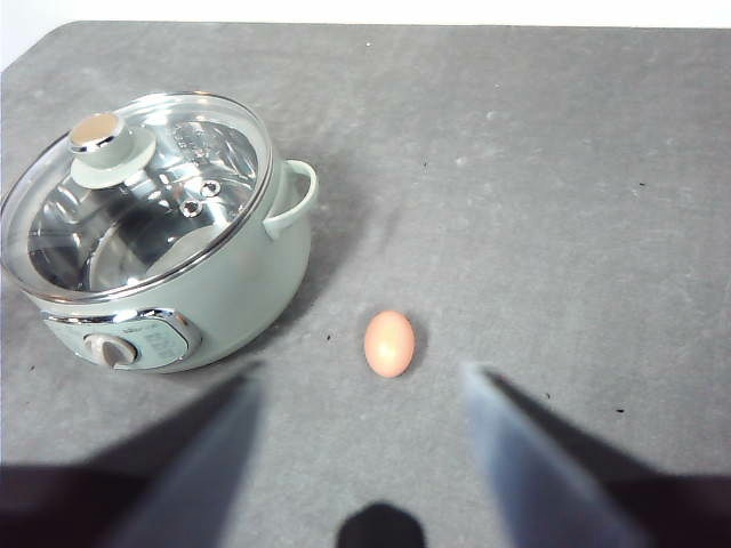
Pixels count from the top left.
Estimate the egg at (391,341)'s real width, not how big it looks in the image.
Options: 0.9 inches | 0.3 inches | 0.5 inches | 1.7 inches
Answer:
1.7 inches
